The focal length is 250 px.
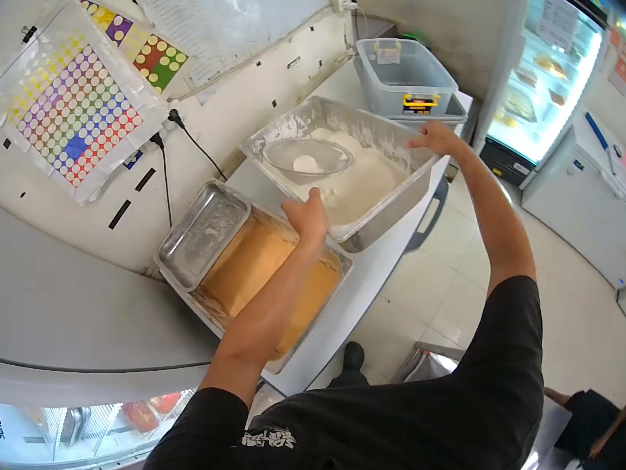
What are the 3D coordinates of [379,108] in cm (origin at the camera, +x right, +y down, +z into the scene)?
(20.9, -39.0, 68.5)

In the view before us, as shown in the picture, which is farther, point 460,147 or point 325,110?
point 325,110

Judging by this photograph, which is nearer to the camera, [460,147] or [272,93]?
[460,147]

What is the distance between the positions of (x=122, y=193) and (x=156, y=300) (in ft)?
1.255

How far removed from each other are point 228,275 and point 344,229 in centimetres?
44.9

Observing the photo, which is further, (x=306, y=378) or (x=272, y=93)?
(x=272, y=93)

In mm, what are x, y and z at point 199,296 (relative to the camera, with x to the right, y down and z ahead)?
(-318, 173, 638)

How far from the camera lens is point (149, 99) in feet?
1.432

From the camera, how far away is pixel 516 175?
138.2 centimetres

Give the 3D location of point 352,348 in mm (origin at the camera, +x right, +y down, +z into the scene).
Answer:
(237, 665, 1349)

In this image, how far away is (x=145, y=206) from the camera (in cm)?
71.2

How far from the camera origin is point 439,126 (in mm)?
440

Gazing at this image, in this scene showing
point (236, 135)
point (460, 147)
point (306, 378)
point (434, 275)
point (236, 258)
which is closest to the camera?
point (460, 147)

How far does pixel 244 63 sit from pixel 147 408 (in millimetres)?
1291

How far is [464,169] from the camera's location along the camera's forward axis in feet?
1.221

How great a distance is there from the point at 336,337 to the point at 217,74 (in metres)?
0.898

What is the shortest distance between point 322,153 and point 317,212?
400 mm

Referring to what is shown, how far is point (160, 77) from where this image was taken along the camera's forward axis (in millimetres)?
436

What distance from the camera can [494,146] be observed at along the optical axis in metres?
1.373

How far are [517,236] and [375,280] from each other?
1.466 ft

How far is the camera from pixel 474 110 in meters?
1.602

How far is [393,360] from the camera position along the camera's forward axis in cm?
132.4

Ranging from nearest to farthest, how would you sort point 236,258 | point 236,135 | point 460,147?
point 460,147 → point 236,258 → point 236,135
